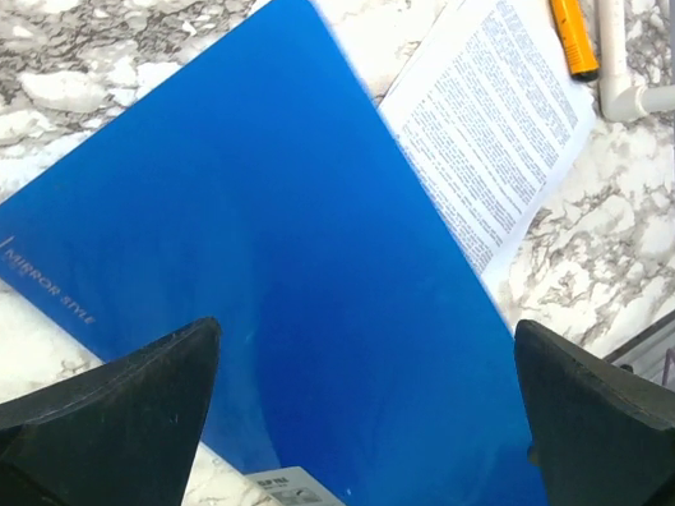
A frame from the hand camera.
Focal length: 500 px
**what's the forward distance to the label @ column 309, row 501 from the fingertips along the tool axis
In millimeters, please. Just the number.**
20

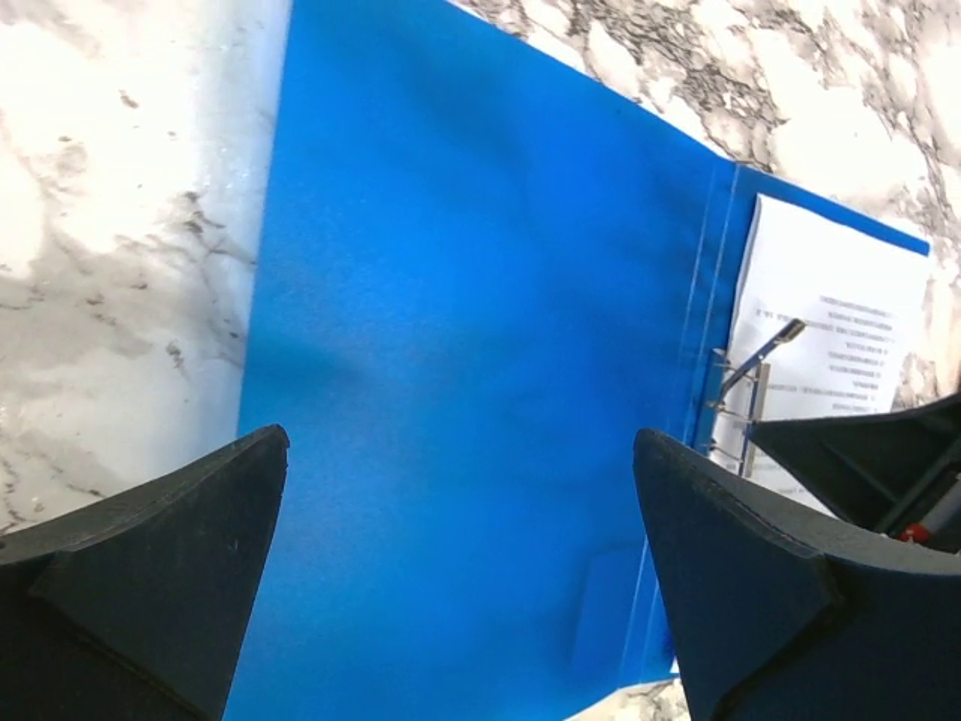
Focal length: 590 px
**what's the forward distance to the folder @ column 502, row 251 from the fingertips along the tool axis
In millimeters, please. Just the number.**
128

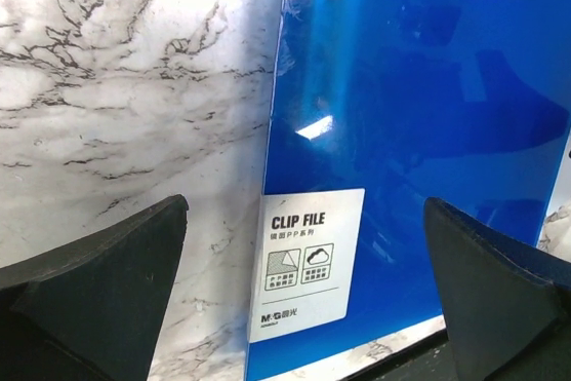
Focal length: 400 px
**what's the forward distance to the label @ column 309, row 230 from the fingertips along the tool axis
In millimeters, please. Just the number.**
10

